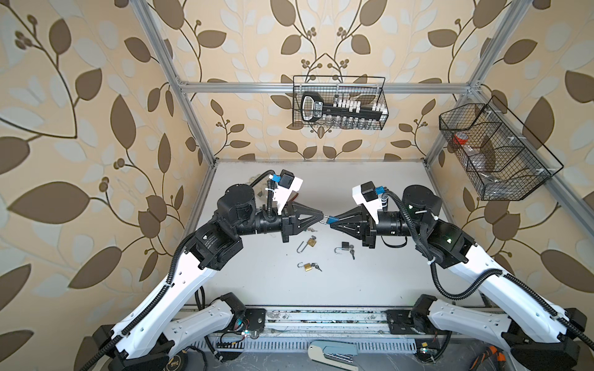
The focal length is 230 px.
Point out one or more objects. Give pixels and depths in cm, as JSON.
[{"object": "brass padlock with keys", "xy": [307, 266], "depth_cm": 86.2}, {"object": "black padlock with keys", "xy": [345, 245], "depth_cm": 91.5}, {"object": "brass padlock long shackle", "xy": [312, 241], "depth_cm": 93.3}, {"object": "red capped item in basket", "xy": [461, 138], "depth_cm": 89.2}, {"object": "aluminium base rail", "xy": [281, 322], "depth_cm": 76.6}]
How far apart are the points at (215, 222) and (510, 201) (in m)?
0.934
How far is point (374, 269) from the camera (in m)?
0.863
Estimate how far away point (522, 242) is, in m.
0.726
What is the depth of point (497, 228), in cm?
84.0
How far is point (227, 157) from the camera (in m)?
1.261
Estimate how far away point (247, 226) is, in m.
0.481
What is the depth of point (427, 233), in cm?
46.1
